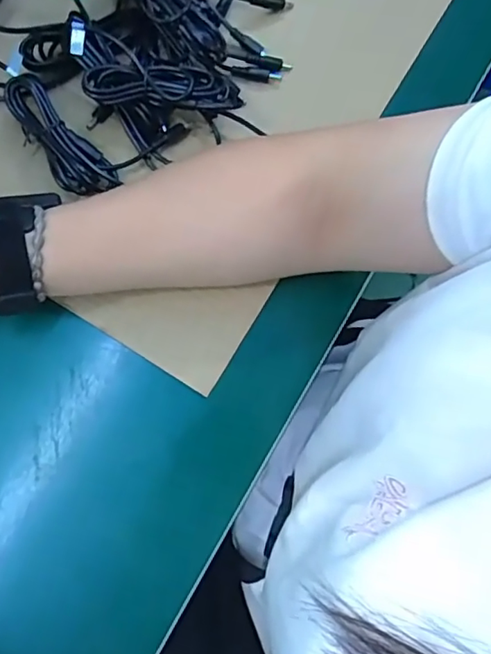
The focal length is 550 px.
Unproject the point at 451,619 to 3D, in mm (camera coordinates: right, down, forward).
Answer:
(62, 92, 192)

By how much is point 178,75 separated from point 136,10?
0.257 feet

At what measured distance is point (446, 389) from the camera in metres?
0.23

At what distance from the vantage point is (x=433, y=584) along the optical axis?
20.0 centimetres

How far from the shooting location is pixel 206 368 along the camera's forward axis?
1.141 feet

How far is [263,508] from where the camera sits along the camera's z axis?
15.80 inches

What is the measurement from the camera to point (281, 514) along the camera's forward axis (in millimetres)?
399

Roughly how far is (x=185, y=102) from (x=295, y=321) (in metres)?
0.15

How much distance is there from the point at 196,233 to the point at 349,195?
8.2 centimetres

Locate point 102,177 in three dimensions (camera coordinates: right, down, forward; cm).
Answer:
(-9.6, -9.9, 34.7)

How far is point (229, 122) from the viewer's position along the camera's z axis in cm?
37.7

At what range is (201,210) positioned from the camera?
299mm

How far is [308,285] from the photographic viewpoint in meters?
0.35

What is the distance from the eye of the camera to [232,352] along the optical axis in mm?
351

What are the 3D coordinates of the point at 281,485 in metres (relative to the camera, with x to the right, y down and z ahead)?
(0.020, 0.112, 0.406)
